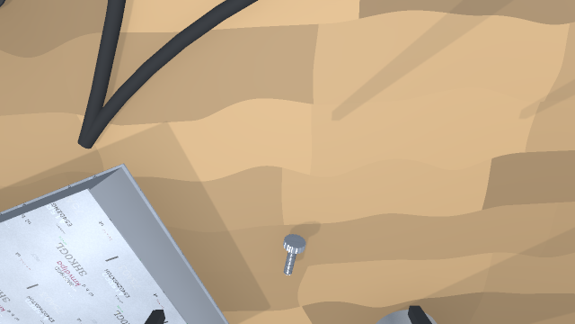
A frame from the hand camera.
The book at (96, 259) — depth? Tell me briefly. 15.1 centimeters or so.
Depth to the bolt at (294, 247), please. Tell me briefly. 17.2 centimeters.
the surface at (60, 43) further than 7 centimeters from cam Yes
